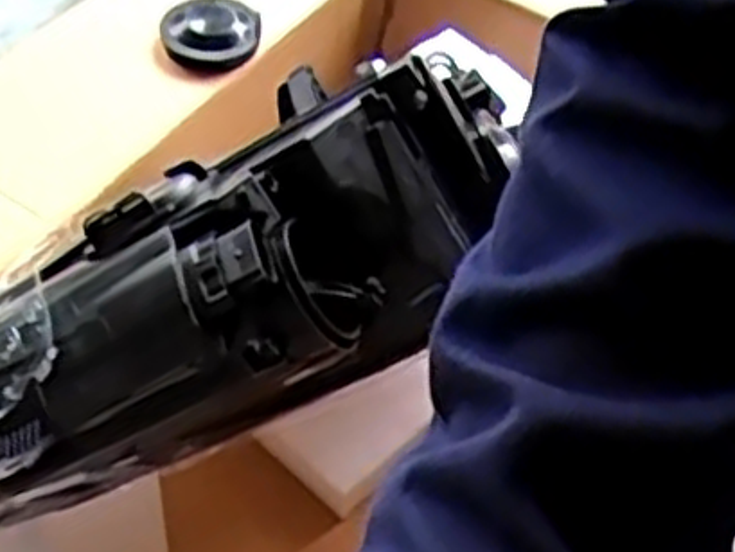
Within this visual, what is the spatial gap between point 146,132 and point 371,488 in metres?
0.38

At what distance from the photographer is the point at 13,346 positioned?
630mm

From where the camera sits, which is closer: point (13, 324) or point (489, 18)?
point (13, 324)

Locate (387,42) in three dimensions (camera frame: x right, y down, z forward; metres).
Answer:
(0.018, -0.218, 1.060)

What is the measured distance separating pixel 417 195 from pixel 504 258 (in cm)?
38.4

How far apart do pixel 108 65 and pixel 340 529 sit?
17.42 inches

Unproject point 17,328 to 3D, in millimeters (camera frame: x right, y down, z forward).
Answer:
(-196, 29, 635)

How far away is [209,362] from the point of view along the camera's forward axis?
592 mm

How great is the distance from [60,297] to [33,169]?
345 mm

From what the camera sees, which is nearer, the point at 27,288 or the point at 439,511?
the point at 439,511

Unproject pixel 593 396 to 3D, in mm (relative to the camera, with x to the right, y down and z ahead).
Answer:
(52, 28, 261)

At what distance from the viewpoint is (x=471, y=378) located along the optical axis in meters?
0.28

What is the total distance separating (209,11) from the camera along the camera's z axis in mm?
914

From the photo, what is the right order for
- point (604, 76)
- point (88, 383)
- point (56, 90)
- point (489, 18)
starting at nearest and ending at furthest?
point (604, 76) → point (88, 383) → point (56, 90) → point (489, 18)

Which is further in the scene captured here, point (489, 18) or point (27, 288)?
point (489, 18)

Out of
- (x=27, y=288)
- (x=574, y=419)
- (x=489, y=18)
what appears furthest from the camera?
(x=489, y=18)

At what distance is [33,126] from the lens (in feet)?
2.99

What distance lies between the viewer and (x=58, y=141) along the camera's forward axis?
3.076ft

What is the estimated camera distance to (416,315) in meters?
0.69

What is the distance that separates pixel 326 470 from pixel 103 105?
14.46 inches

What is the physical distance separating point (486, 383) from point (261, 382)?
1.181 feet

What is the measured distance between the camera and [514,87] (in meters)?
0.94

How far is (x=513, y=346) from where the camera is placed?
0.27 m
